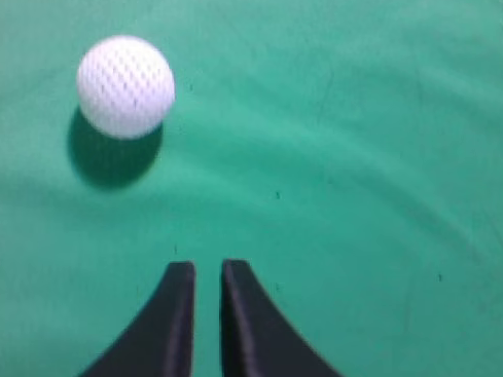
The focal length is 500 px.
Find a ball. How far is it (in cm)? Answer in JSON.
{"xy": [126, 83], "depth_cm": 19.0}
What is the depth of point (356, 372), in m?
0.232
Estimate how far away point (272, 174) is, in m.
0.233
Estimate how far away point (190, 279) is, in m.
0.105
